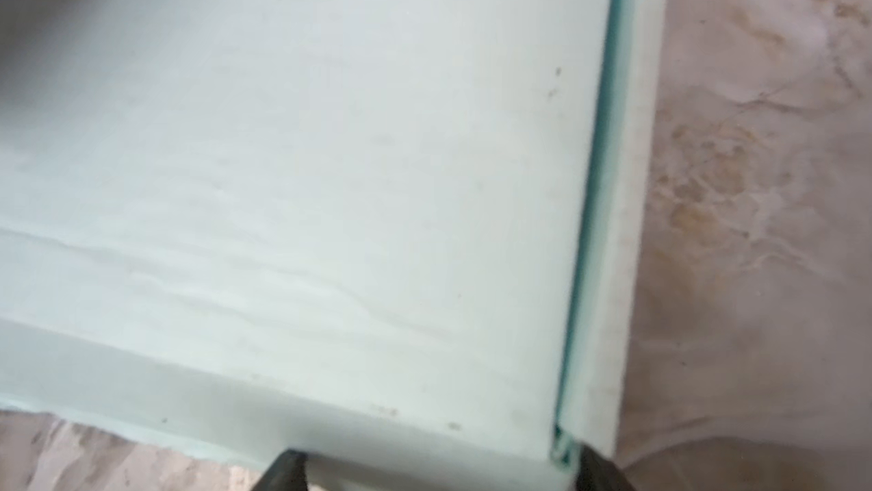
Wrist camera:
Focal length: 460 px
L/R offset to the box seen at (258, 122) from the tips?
left by 33 millimetres
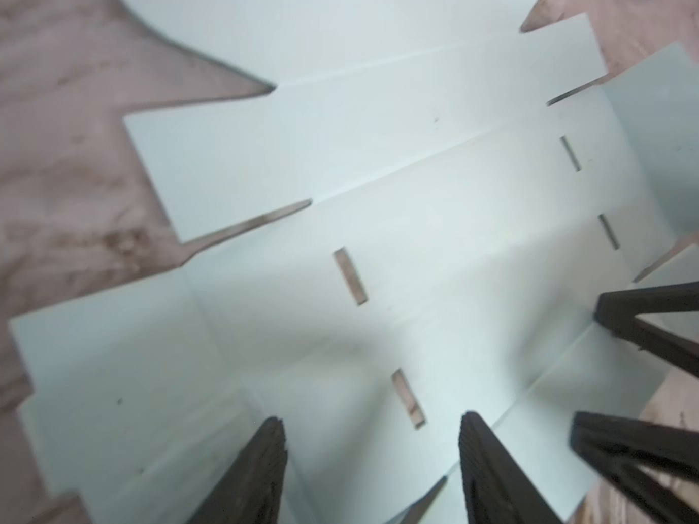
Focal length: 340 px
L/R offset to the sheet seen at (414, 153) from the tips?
right by 20 millimetres
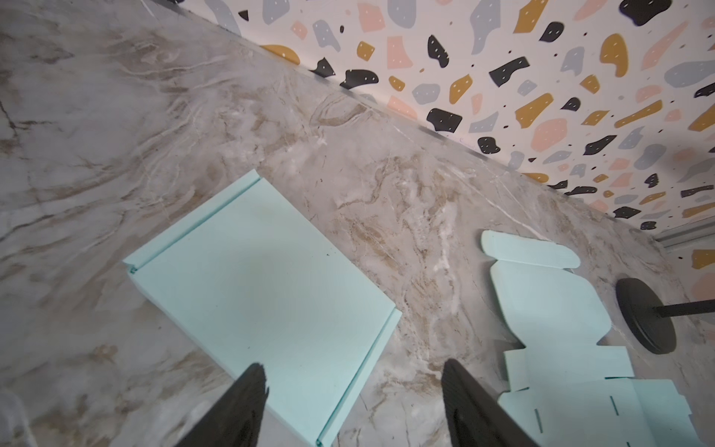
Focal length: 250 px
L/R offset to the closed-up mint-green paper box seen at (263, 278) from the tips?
left by 59 millimetres
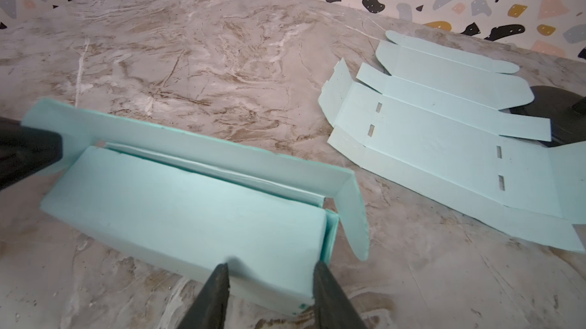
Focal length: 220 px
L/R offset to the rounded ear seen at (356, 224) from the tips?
right by 42 millimetres
